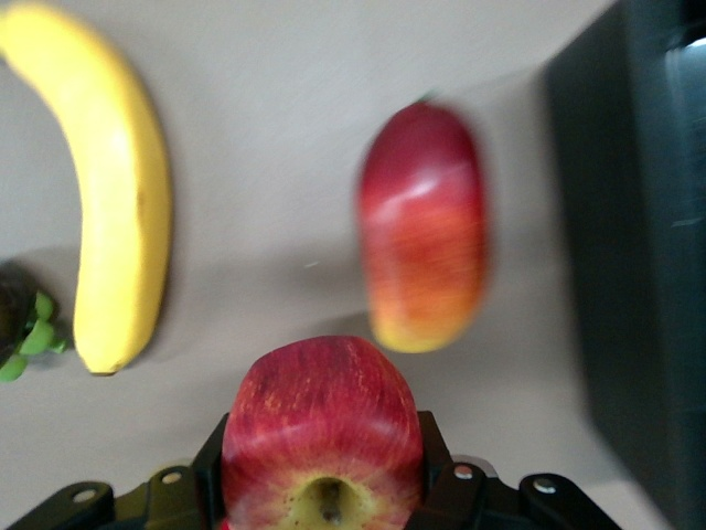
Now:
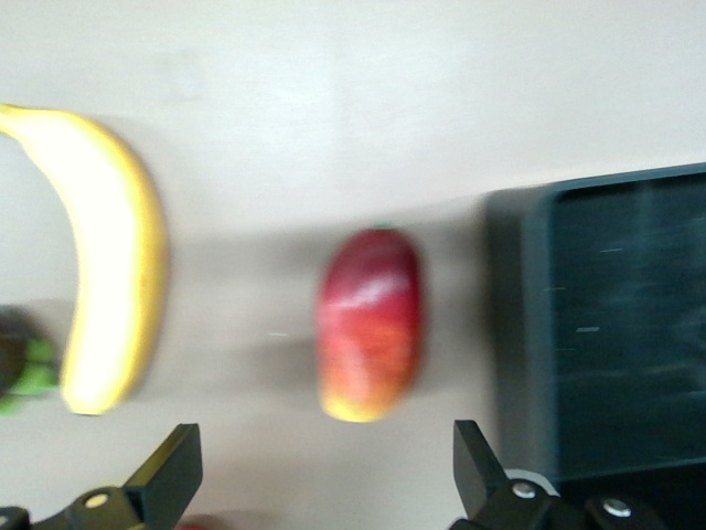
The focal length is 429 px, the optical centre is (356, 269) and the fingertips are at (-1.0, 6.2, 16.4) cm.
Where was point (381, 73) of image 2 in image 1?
out of view
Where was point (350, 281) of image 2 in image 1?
[393, 168]
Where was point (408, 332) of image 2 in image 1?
[473, 222]
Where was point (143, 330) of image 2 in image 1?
[147, 260]
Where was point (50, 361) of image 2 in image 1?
[53, 317]
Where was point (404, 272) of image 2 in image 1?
[460, 149]
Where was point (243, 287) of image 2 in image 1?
[263, 210]
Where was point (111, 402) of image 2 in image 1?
[122, 353]
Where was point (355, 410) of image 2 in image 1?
[416, 333]
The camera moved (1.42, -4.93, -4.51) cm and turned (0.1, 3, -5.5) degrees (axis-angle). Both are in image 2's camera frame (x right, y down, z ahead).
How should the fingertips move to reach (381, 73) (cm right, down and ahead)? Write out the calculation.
Match in image 1: out of view, so can't triangulate
Depth ≈ 25.3 cm
Right of the camera = (x - centre x) × depth / focal length = (381 - 356) × 25.3 / 429 = 1.5 cm
Down from the camera = (y - centre y) × depth / focal length = (73 - 269) × 25.3 / 429 = -11.6 cm
Offset = (right, down, depth) - fingertips = (1.5, -11.6, 25.3) - (-1.0, 6.2, 16.4) = (2.5, -17.8, 8.9) cm
Between the fingers? no
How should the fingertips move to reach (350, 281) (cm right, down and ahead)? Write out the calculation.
Match in image 1: (393, 168)
Lens distortion: small
Without the rotation = (393, 168) rotated by (-0.1, -3, 5.5) degrees = (380, 172)
Shift in y = 172 - 281 = -109 px
Pixels from centre = 172 - 269 = -97 px
Depth = (focal length × move down - pixels from centre × move ahead) / shift = (429 × (-4.93) - (-97) × (-4.51)) / (-109) = (-2114.97 - 437.47) / (-109) = -2552.44 / (-109) = 23.4 cm
Right of the camera = (x - centre x) × depth / focal length = (350 - 356) × 23.4 / 429 = -0.3 cm
Down from the camera = (y - centre y) × depth / focal length = (281 - 269) × 23.4 / 429 = 0.7 cm
Offset = (right, down, depth) - fingertips = (-0.3, 0.7, 23.4) - (-1.0, 6.2, 16.4) = (0.7, -5.5, 7.0) cm
Between the fingers? no
